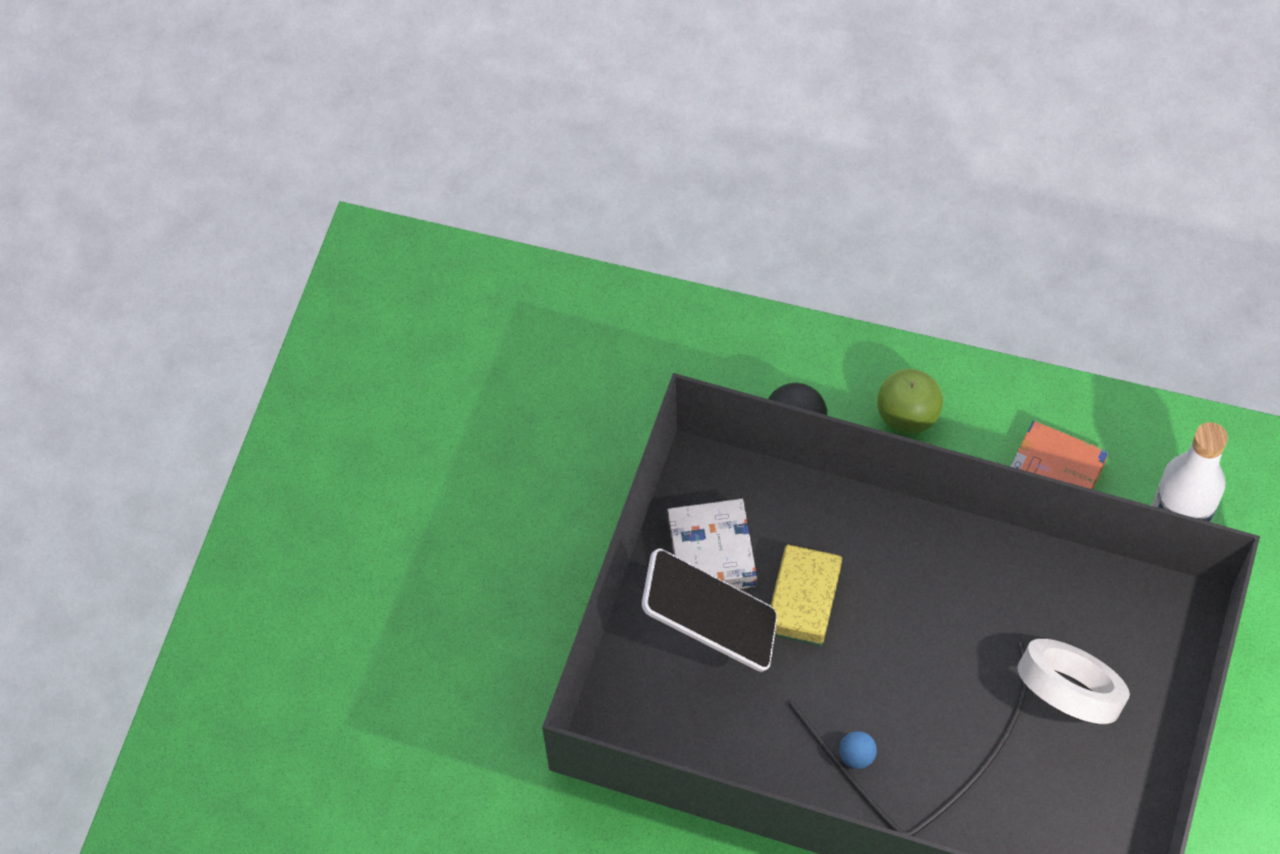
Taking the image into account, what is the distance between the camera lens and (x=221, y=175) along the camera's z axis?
3.494m

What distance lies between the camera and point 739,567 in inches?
98.22

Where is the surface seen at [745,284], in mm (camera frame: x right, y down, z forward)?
(145, -196, 3390)

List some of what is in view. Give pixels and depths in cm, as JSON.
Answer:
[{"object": "ball", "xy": [857, 750], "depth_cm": 239.4}]

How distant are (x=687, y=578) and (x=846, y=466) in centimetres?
24.0

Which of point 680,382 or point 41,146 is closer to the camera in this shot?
point 680,382

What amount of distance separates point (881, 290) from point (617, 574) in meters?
1.021

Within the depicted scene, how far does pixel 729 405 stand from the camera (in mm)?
2513

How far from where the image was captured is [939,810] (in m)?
2.395

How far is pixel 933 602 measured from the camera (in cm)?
250.2

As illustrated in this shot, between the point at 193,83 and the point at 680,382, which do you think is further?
the point at 193,83

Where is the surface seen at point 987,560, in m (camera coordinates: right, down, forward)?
(0.355, 0.136, 2.522)

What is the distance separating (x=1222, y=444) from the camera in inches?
91.43

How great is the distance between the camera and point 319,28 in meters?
3.609

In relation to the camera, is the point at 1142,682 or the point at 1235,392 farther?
the point at 1235,392

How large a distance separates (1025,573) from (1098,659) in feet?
0.379

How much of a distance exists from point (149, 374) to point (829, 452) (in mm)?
1189

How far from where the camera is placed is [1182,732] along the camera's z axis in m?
2.432
